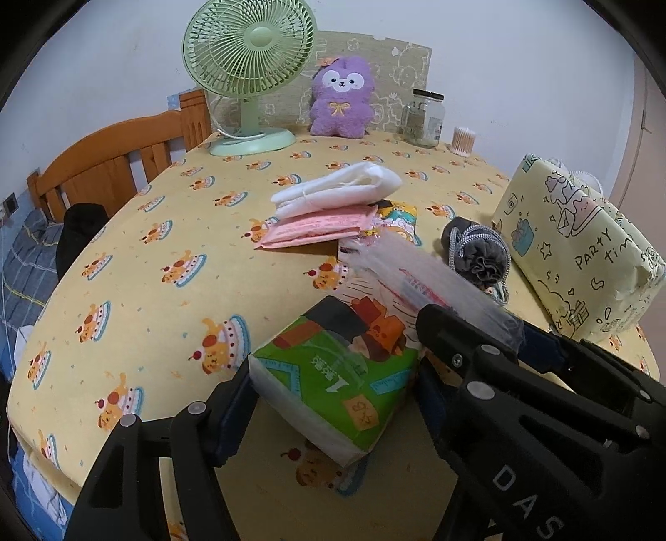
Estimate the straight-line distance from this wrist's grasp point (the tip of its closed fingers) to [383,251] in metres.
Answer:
0.064

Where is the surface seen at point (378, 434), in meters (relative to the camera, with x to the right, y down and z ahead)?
(0.015, 0.051, 0.080)

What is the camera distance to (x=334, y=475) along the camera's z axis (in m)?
0.089

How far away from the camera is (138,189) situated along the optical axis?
59.2 cm

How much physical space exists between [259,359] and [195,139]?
2.259 feet

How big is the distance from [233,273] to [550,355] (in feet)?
0.651

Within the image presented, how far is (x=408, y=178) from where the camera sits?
12.79 inches

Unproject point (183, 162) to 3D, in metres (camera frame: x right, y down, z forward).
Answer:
(-0.282, -0.240, 0.370)

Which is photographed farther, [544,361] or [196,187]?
[196,187]

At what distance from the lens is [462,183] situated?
34.6 cm

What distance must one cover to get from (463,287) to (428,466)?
8.8 cm

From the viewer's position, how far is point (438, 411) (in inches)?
2.96

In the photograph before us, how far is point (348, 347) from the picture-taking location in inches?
3.92

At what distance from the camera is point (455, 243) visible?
17.4cm

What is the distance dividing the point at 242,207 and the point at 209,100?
0.495m

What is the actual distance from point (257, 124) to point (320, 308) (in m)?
0.472

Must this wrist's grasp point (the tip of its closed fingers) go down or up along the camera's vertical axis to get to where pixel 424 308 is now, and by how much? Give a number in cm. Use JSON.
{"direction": "up", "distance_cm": 2.7}

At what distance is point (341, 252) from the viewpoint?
0.168m

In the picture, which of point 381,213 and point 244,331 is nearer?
point 244,331

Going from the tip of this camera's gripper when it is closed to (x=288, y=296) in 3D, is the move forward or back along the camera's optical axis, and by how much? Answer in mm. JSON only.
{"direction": "forward", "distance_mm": 30}

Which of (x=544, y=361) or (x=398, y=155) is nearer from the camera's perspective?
(x=544, y=361)

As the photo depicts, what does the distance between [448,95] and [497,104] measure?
17.0cm

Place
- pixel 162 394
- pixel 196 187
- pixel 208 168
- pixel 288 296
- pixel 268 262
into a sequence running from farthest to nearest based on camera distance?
1. pixel 208 168
2. pixel 196 187
3. pixel 268 262
4. pixel 288 296
5. pixel 162 394

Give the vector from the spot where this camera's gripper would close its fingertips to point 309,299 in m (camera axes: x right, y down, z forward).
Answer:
(-0.017, -0.030, 0.029)

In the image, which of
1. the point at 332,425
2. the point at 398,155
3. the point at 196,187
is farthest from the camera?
the point at 398,155

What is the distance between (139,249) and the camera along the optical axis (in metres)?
0.188

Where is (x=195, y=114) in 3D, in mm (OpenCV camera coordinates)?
(-353, -446, 459)
